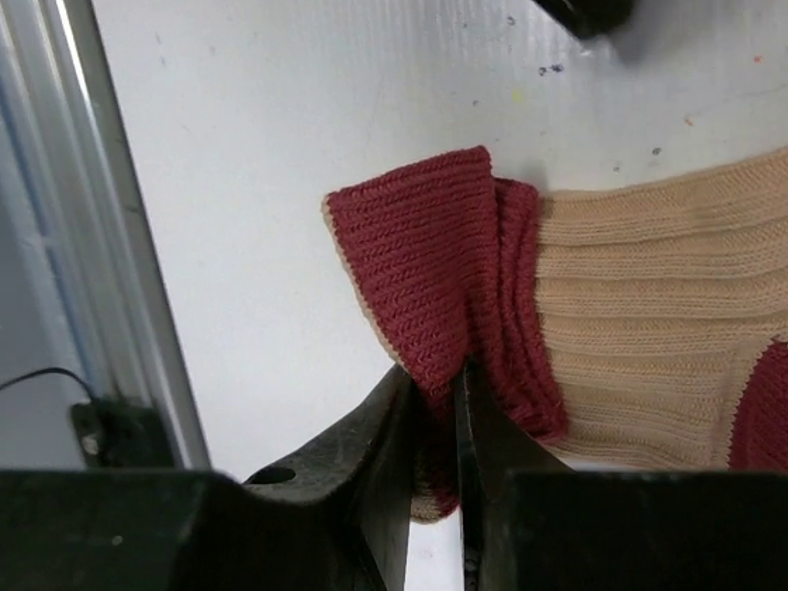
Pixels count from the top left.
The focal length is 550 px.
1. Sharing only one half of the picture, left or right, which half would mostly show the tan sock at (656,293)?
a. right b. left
a.
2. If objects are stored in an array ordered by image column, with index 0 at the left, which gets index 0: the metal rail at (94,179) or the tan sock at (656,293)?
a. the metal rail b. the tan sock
a.
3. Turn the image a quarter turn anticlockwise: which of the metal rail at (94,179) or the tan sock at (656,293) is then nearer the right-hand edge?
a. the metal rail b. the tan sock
b.
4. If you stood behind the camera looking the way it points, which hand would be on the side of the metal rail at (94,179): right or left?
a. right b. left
b.
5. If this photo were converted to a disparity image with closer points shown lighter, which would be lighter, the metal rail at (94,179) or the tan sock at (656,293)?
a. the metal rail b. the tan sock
b.
